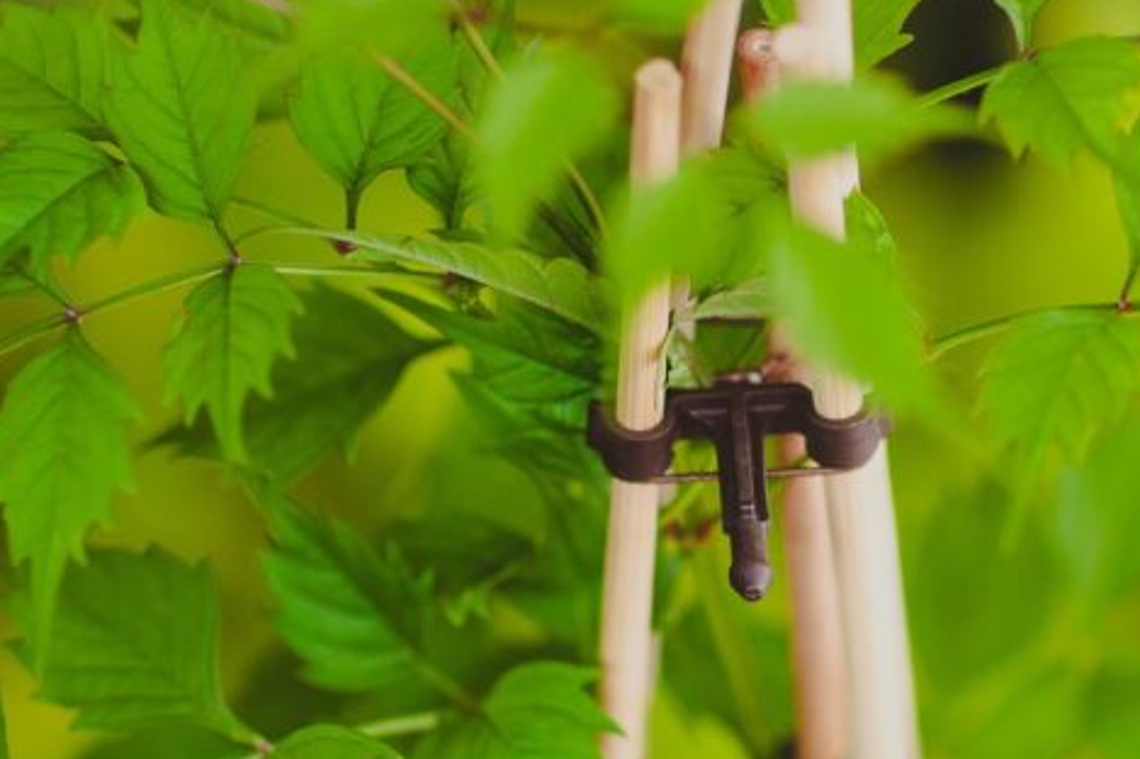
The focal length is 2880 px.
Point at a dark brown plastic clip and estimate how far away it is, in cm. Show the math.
Pixel: (737, 451)
Opposite edges: (591, 443), (873, 456)
Apparent size = sqrt((873 - 591)**2 + (456 - 443)**2) = 282 px
Real size ~ 4.1 cm
Depth = focal length * real size / apparent size = 2880 * 4.1 / 282 = 41.9 cm
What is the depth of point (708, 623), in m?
0.502
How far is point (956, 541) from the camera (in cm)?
52.2
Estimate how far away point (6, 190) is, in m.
0.392
